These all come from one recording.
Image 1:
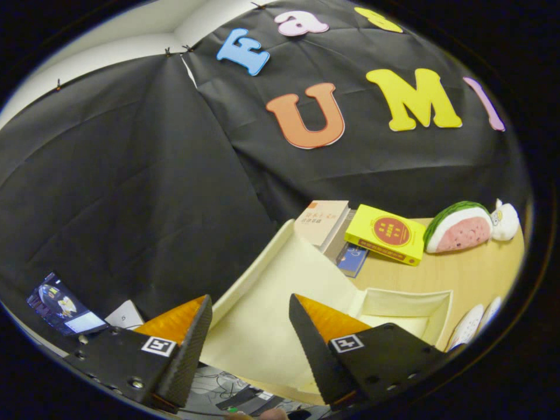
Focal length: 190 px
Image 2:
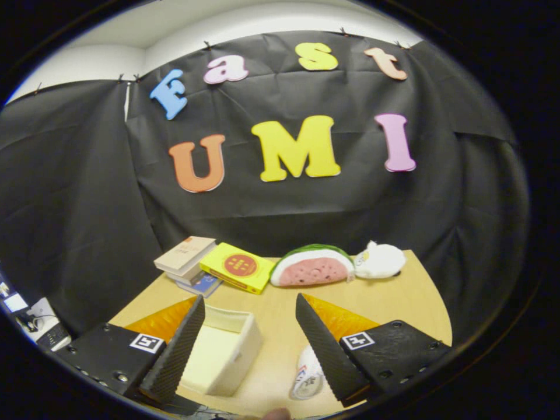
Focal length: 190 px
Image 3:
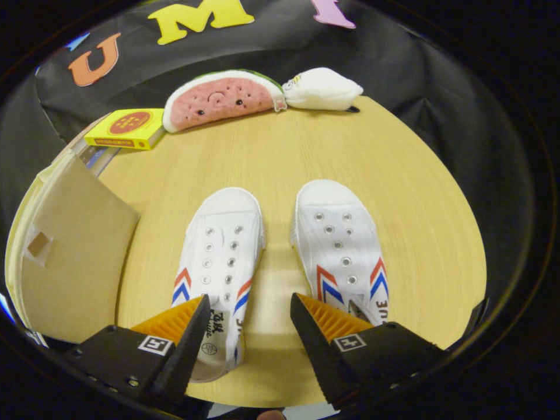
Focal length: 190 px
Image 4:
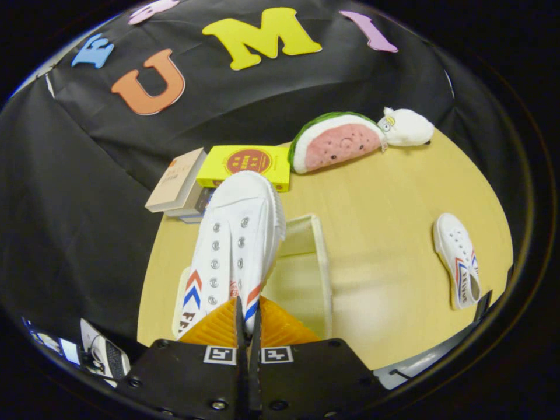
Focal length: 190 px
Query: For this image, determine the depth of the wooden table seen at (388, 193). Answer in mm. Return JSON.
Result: {"estimate_mm": 411}
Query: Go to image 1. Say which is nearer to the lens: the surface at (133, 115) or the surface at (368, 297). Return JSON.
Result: {"estimate": "surface at (368, 297)"}
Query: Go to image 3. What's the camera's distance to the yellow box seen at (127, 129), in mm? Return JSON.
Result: {"estimate_mm": 321}
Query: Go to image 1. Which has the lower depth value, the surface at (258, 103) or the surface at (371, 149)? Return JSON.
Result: {"estimate": "surface at (371, 149)"}
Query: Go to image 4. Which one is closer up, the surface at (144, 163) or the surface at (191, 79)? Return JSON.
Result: {"estimate": "surface at (191, 79)"}
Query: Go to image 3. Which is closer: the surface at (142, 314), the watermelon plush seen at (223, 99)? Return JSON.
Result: {"estimate": "surface at (142, 314)"}
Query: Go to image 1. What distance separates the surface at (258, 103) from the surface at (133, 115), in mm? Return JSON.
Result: {"estimate_mm": 602}
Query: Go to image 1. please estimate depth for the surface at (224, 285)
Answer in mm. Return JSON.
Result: {"estimate_mm": 871}
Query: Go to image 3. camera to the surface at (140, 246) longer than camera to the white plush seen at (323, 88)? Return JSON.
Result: {"estimate": false}
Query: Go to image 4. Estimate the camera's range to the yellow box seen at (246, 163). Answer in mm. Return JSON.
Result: {"estimate_mm": 521}
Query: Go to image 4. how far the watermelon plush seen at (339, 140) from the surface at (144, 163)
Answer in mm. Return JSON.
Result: {"estimate_mm": 884}
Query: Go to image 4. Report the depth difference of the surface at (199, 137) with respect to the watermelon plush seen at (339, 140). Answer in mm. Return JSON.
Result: {"estimate_mm": 249}
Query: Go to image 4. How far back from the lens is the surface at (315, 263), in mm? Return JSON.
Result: {"estimate_mm": 355}
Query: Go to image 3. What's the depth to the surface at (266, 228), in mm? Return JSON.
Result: {"estimate_mm": 214}
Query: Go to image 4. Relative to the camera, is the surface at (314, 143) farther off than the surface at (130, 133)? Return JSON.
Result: {"estimate": false}
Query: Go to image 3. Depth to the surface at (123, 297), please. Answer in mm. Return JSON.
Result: {"estimate_mm": 159}
